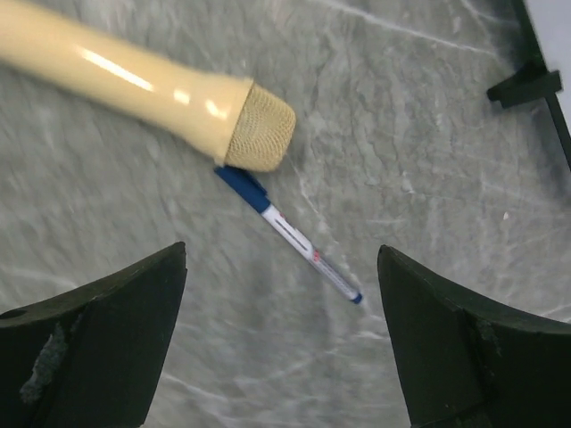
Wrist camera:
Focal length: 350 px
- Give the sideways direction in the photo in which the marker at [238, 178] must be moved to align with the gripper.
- Right
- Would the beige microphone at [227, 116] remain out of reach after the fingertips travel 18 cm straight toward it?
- No
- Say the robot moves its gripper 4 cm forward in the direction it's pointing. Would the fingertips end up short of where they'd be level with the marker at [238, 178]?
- Yes
